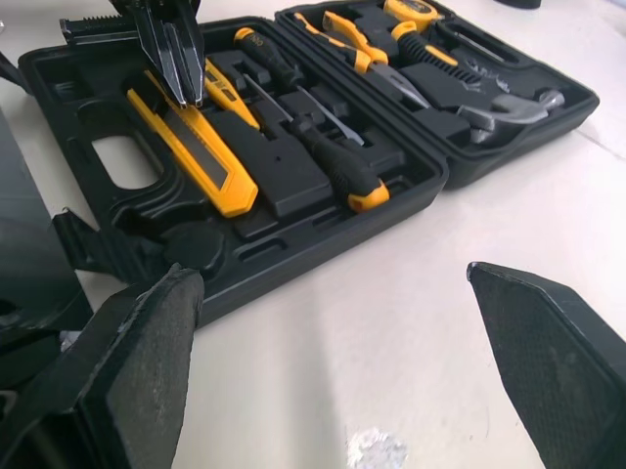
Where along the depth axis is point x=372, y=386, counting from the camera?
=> Point x=372, y=386 sits about 6.7 inches away.
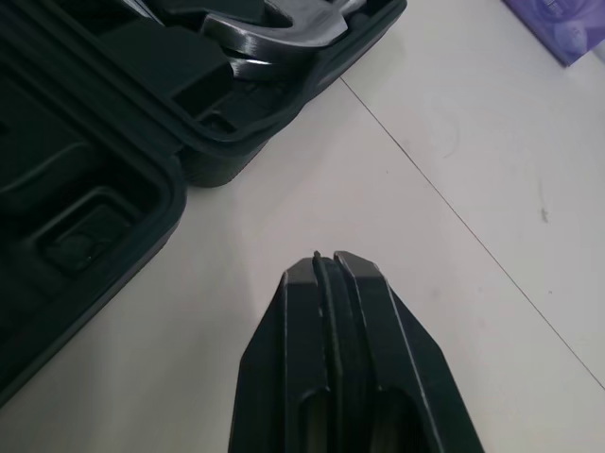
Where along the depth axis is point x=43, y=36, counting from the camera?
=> Point x=43, y=36 sits about 4.4 inches away.
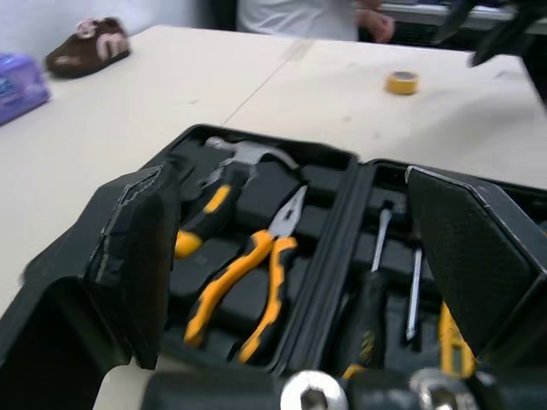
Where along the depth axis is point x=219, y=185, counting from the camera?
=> Point x=219, y=185 sits about 11.3 inches away.
